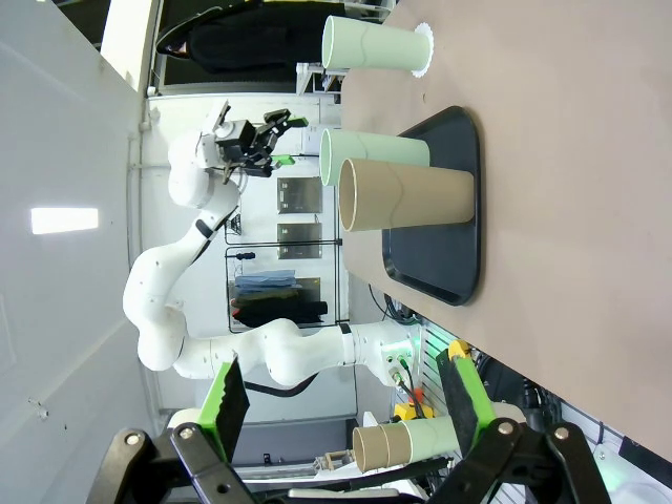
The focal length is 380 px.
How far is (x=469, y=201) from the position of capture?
439 millimetres

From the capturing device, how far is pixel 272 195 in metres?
4.510

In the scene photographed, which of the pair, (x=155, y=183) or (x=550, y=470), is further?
(x=155, y=183)

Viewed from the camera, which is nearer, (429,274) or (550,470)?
(550,470)

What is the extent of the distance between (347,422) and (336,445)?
394 millimetres

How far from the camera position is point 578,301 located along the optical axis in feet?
0.946

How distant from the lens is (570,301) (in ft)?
0.977

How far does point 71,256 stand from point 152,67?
3050 mm

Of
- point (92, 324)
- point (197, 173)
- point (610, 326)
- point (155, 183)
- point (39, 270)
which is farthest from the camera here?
point (155, 183)

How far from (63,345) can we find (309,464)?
11.304ft

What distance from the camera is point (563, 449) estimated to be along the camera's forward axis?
83 millimetres

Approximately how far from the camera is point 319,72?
307.3cm

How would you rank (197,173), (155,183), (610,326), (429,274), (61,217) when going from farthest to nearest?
(155,183) → (61,217) → (197,173) → (429,274) → (610,326)

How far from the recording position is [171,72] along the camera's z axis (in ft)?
14.072

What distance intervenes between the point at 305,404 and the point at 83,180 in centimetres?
387.1

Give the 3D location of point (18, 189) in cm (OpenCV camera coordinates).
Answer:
(-189.7, -44.2, 167.3)

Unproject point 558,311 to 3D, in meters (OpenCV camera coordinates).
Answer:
(0.205, 0.044, 0.314)

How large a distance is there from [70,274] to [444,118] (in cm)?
292.4

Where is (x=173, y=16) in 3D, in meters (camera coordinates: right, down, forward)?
(-2.107, -3.184, 3.871)

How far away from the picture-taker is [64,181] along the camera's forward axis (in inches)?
90.53

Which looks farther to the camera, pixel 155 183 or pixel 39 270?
pixel 155 183

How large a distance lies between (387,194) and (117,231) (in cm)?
383.6

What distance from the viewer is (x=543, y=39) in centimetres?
28.9
